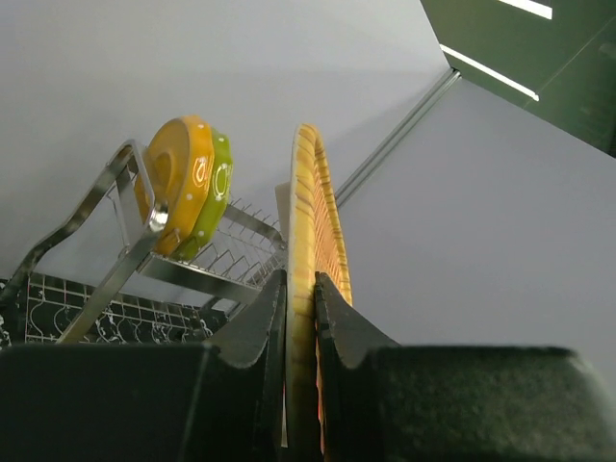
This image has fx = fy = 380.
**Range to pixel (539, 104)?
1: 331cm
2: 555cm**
1

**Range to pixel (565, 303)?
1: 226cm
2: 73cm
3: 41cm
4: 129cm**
2

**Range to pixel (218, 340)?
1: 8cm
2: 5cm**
1

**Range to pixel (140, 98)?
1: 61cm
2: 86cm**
1

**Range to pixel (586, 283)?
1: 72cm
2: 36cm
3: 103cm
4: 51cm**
1

